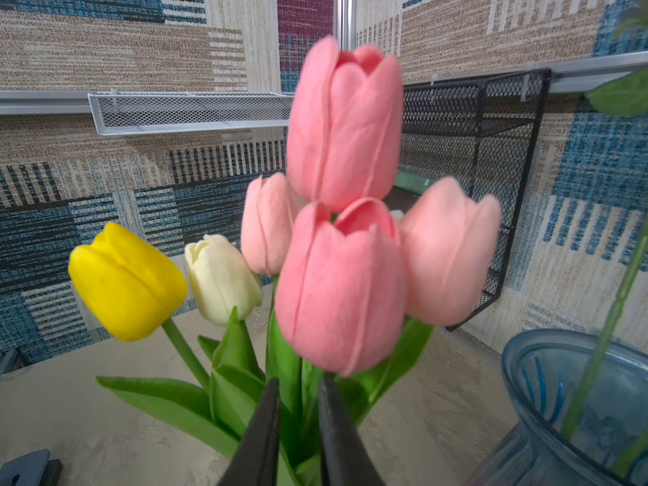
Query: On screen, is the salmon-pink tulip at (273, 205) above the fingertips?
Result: Yes.
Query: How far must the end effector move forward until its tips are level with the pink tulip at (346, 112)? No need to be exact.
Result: 0.02 metres.
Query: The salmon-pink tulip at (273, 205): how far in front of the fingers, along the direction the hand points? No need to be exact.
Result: 0.05 metres.
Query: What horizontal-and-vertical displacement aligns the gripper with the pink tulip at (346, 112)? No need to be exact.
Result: Right: 0.01 metres, then up: 0.08 metres.
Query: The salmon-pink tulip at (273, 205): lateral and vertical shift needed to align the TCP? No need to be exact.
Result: Left: 0.01 metres, then up: 0.05 metres.
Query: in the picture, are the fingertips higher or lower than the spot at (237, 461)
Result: Higher.
